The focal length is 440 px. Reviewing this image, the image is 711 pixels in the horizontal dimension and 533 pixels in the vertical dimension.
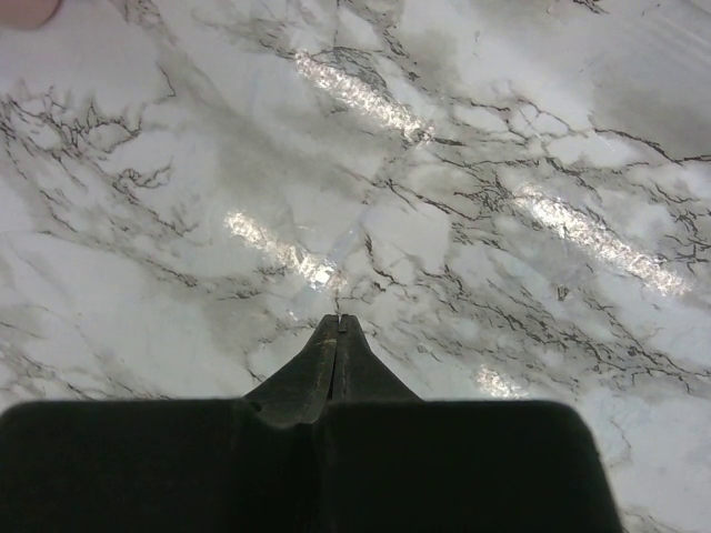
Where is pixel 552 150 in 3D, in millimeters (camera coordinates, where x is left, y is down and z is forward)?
(-84, -51, 187)

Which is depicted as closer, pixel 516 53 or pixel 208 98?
pixel 516 53

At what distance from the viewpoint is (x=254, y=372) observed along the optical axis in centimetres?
23.5

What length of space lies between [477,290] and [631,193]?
0.077 metres

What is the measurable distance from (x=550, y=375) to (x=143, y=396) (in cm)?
22.2

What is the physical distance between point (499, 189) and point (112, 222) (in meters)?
0.200

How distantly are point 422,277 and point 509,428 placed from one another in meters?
0.177

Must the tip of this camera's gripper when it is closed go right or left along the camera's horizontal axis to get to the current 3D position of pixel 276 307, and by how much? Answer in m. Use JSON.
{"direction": "left", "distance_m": 0.036}

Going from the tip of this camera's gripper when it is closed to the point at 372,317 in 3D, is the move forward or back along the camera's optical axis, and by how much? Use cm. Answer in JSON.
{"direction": "forward", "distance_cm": 6.7}

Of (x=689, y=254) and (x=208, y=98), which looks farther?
(x=208, y=98)

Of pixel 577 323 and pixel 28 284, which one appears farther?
pixel 28 284

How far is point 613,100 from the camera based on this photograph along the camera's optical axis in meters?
0.179

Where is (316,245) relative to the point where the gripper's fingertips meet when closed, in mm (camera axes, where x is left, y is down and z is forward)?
(15, -31, 66)

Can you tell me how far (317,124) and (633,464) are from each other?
221 mm

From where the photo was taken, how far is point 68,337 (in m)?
0.254

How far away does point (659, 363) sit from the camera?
19.6cm

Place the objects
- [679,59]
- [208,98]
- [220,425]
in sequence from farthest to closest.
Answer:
[208,98] → [679,59] → [220,425]

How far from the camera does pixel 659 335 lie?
19.3cm

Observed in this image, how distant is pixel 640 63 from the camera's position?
175 millimetres

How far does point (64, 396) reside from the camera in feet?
0.864

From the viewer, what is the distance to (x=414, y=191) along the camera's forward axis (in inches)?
7.91

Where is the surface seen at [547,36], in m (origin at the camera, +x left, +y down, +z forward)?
(-0.078, -0.097, 0.179)

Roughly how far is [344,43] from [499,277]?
0.127m

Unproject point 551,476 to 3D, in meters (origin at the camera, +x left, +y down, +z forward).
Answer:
(-0.013, 0.015, 0.030)

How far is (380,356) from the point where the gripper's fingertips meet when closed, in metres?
0.077

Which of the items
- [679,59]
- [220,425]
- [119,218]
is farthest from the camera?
[119,218]

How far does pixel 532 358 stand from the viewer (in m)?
0.206
